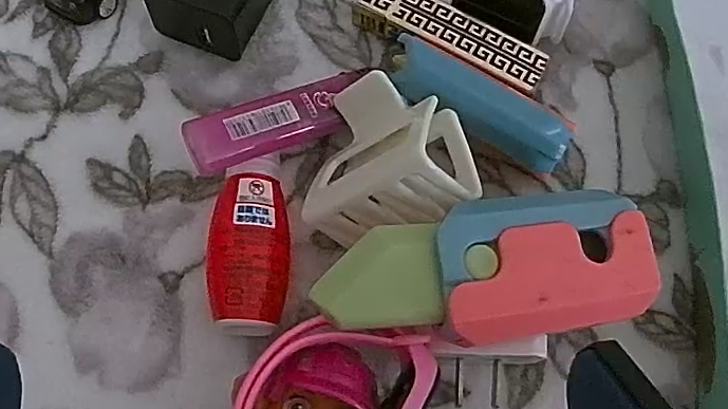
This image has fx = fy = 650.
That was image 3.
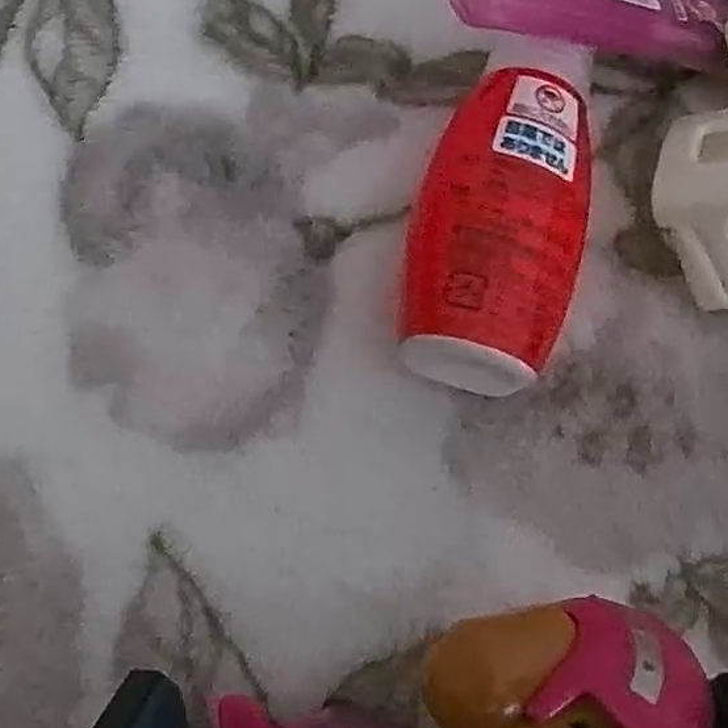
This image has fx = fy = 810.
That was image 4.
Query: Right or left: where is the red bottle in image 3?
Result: Left
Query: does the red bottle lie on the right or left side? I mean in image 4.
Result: Right
